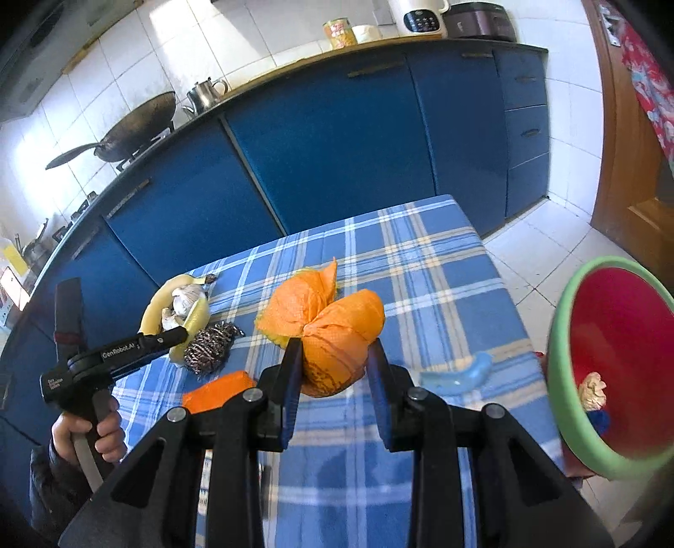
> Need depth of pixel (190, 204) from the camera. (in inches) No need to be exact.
20 inches
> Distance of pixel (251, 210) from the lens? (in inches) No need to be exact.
23 inches
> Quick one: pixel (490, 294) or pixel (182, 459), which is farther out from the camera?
Pixel (490, 294)
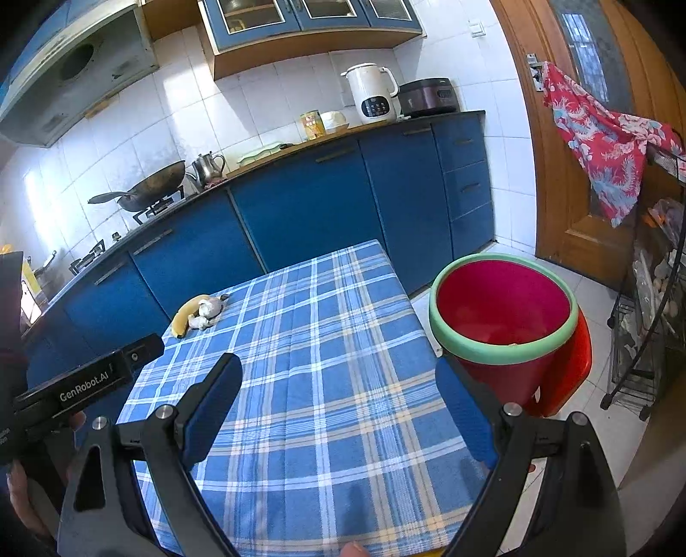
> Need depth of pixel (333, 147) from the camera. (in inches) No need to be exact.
31 inches
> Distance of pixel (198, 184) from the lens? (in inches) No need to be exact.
39 inches
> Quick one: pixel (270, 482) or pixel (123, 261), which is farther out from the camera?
Pixel (123, 261)
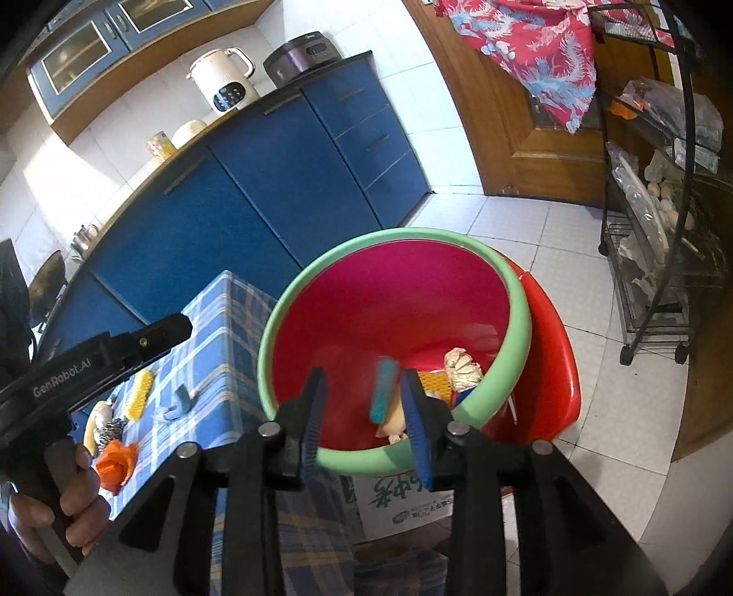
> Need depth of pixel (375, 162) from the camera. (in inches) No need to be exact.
41 inches
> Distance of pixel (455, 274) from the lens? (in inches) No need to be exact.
11 inches
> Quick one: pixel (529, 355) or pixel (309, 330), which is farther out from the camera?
Pixel (309, 330)
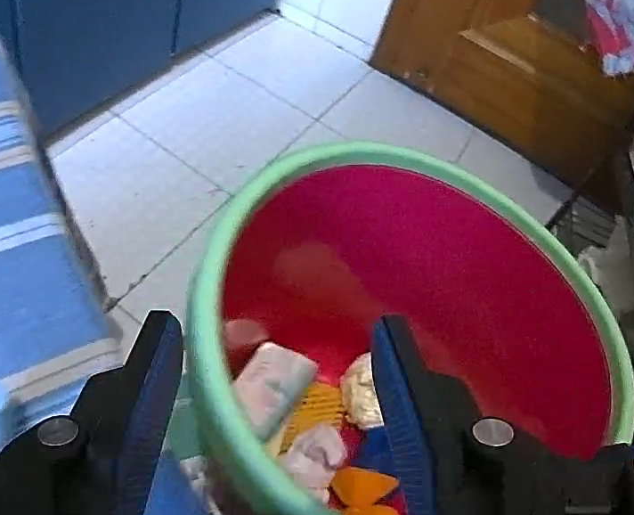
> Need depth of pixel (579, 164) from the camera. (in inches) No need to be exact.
46 inches
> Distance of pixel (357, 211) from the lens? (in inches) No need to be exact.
14 inches
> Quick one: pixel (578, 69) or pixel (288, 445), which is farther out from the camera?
Pixel (578, 69)
